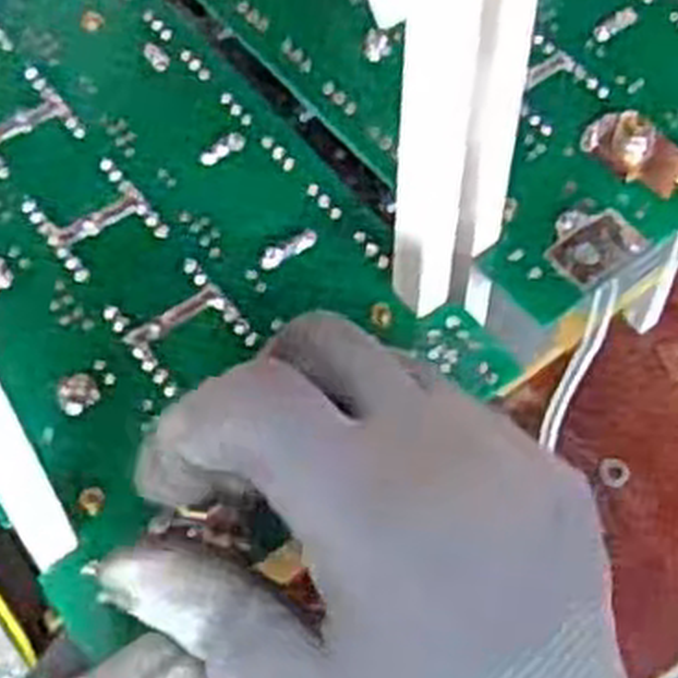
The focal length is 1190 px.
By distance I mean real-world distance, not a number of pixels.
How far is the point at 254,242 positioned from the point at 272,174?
0.086 feet

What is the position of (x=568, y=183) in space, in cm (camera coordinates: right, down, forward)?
(6.9, -4.7, 35.2)

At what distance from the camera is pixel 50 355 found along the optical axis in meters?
0.324

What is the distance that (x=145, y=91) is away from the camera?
375 millimetres

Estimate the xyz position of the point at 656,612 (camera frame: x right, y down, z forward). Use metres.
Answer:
(0.123, 0.106, 0.460)

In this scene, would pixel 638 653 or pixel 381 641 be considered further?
pixel 638 653

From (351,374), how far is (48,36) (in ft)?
0.633

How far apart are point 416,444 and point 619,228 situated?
0.432 ft

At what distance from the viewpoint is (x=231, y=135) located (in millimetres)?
364

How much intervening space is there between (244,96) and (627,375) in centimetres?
22.6

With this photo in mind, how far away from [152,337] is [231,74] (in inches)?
3.97

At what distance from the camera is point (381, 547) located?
23.7cm

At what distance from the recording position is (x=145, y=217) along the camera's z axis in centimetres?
34.8

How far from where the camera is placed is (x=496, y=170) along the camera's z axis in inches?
12.38

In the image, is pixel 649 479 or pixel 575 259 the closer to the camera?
pixel 575 259

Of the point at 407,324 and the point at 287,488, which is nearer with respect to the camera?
the point at 287,488

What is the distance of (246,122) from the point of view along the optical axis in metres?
0.368

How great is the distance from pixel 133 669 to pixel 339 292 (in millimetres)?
118

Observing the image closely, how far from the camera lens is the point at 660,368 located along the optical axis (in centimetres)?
50.9

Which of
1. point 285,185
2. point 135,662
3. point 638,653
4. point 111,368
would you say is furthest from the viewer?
point 638,653

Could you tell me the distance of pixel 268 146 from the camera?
363 mm

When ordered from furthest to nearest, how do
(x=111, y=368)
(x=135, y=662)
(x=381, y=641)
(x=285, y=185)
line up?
(x=285, y=185) > (x=111, y=368) > (x=135, y=662) > (x=381, y=641)

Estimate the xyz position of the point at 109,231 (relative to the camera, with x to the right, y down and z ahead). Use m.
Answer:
(-0.066, -0.031, 0.346)
